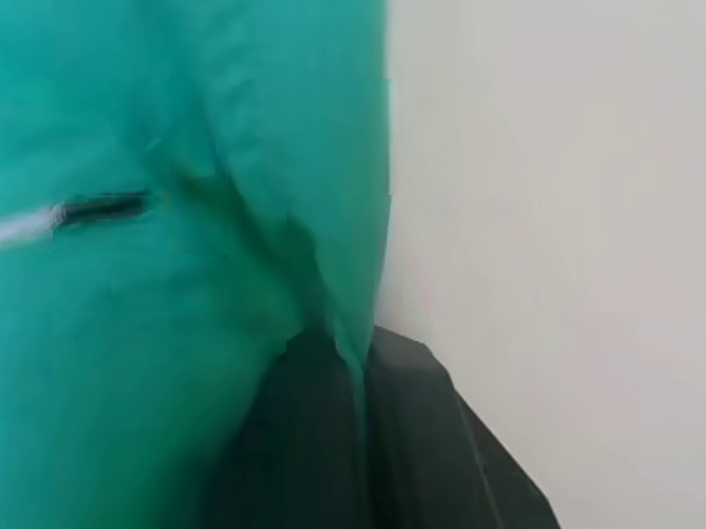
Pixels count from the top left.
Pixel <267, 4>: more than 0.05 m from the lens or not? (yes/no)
yes
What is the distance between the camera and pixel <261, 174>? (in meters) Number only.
0.085
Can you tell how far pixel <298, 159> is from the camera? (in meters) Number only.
0.085
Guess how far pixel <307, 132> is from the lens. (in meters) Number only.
0.086
